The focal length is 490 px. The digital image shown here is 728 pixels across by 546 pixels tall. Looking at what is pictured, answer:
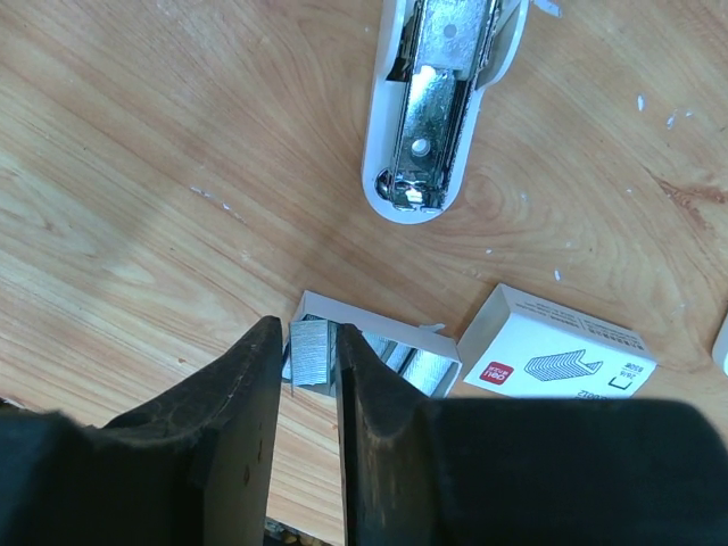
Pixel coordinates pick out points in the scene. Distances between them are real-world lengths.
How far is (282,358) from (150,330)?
0.048m

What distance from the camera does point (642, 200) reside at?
151 mm

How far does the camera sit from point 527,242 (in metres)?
0.155

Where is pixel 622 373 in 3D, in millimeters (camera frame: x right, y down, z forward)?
(82, 32, 161)

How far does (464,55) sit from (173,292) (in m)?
0.111

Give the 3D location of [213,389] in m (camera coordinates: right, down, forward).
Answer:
(-0.027, 0.021, 0.087)

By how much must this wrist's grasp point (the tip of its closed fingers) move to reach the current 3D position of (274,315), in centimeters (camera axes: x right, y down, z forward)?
(-1.3, -0.3, 1.4)

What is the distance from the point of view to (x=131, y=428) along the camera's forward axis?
0.213 ft

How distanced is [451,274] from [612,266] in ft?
0.169

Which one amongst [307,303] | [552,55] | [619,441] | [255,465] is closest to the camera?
[619,441]

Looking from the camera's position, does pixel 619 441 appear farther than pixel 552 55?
No

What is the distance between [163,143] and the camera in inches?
5.22

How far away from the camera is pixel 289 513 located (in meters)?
0.215

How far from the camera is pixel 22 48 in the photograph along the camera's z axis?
11.8cm

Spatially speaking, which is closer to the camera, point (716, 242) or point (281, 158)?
point (281, 158)

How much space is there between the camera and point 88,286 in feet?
0.503

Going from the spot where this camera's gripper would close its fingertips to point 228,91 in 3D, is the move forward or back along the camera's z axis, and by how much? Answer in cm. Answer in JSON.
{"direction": "back", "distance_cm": 2.1}

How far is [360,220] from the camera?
0.485 feet

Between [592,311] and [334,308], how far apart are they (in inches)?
3.41

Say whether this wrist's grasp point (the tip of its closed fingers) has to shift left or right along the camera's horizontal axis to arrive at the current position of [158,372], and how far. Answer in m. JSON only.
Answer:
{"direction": "left", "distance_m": 0.057}

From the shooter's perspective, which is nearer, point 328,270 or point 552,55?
point 552,55

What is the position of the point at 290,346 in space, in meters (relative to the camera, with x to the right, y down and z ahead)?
(-0.023, 0.023, 0.149)

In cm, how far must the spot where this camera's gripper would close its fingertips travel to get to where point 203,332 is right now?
4.1

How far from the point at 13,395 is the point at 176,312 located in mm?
78

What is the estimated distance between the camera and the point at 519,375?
6.28 inches

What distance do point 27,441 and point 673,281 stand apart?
7.18 inches

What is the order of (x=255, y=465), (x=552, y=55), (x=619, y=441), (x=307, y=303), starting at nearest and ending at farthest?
(x=619, y=441) → (x=255, y=465) → (x=552, y=55) → (x=307, y=303)
